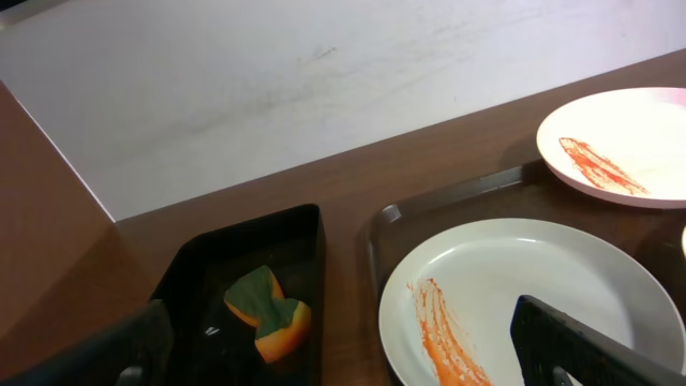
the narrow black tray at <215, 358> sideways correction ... left 116 mm
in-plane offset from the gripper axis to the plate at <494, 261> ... right 133 mm, down 116 mm
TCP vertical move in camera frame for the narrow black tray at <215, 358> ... down
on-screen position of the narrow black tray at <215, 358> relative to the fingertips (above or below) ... below
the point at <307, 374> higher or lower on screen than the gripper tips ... lower
